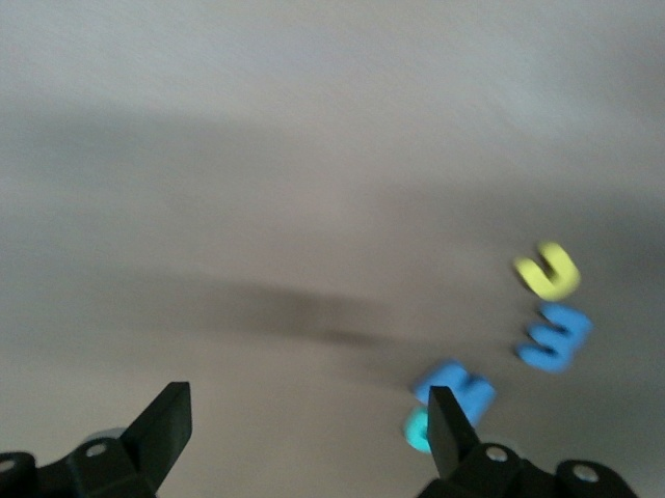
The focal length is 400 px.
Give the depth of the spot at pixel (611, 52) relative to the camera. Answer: That's 18 cm.
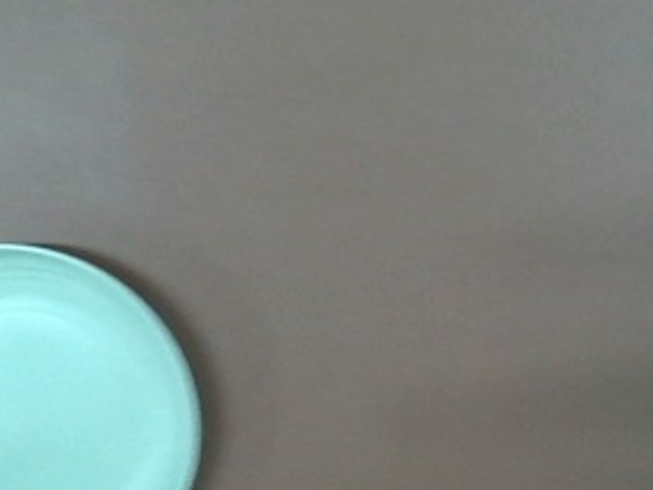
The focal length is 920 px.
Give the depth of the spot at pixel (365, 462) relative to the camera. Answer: That's 52 cm.
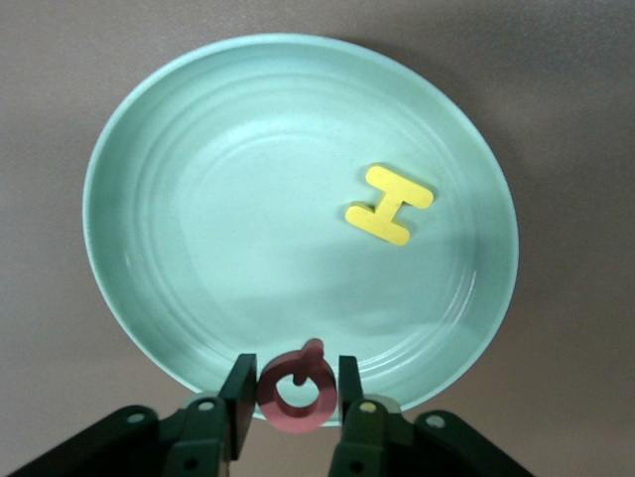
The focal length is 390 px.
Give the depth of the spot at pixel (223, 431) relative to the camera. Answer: That's 10 cm.
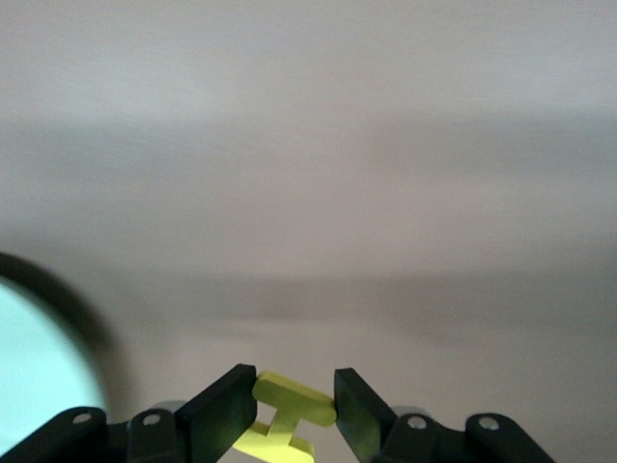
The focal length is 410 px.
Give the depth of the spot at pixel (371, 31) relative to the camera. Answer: That's 21 cm.
